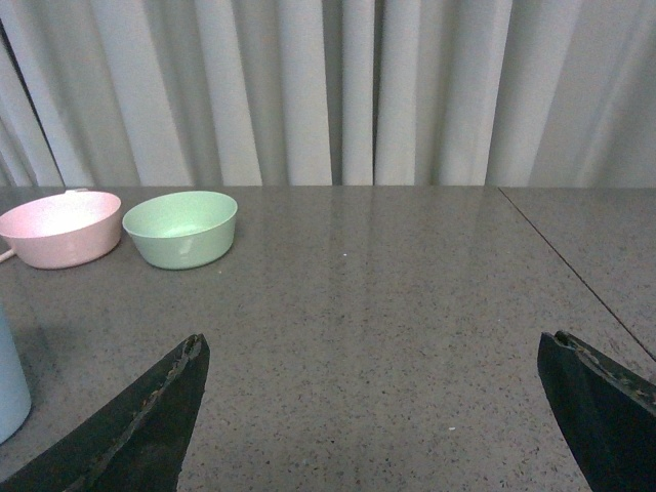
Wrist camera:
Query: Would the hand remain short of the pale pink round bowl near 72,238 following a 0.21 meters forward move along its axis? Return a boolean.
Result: True
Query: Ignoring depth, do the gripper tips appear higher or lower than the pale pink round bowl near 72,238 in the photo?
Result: Lower.
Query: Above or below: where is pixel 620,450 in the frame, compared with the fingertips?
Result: Below.
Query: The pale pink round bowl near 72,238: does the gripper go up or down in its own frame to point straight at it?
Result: Down.
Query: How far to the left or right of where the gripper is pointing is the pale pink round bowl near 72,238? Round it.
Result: 0.27 meters to the left.
